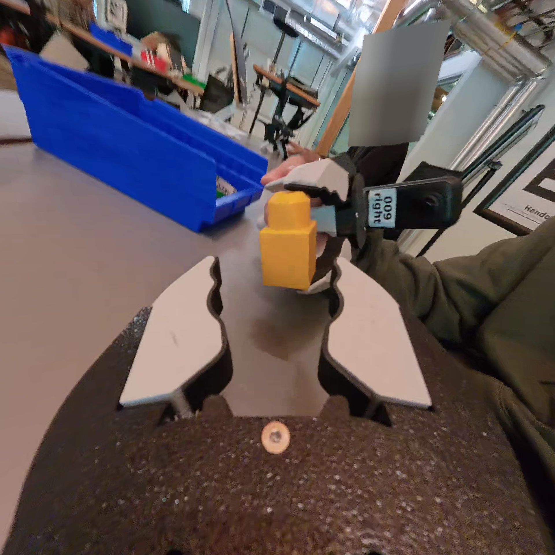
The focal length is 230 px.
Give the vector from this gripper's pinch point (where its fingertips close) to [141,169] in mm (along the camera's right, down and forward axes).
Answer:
(-172, -126, 153)

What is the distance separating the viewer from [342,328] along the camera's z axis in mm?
80

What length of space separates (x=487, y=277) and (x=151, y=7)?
7109 mm

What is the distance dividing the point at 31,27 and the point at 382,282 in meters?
4.219

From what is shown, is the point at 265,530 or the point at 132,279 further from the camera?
the point at 132,279

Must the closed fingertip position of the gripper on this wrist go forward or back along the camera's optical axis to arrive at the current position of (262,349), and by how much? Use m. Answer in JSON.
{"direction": "forward", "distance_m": 0.072}

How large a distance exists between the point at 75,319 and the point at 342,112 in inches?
163.85

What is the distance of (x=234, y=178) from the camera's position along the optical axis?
1.529ft

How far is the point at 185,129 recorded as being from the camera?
0.452 meters

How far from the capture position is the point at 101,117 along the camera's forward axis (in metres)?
0.274

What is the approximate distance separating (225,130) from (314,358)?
1294mm

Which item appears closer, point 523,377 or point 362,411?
point 362,411

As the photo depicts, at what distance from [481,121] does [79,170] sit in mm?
4582

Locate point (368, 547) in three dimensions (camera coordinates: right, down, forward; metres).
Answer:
(0.014, 0.042, 0.036)

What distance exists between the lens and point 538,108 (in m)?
0.688

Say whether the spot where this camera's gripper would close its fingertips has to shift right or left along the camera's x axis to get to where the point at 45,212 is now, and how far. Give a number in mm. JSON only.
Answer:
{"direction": "left", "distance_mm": 234}

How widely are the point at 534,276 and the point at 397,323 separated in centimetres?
36.4

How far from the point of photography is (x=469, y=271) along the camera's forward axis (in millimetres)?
357

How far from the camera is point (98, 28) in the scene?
2210mm

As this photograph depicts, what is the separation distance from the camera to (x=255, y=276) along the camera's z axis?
306 millimetres

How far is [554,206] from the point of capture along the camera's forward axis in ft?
1.738

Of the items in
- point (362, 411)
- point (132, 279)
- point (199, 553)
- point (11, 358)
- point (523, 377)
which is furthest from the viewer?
point (523, 377)

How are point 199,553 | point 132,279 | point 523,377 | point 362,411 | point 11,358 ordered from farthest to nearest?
point 523,377 → point 132,279 → point 11,358 → point 362,411 → point 199,553

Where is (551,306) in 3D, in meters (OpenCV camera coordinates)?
(0.327, 0.035, 0.278)

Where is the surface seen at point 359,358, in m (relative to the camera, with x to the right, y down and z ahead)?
(0.025, 0.024, 0.070)

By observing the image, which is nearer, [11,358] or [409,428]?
[409,428]

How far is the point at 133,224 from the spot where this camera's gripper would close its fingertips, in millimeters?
229
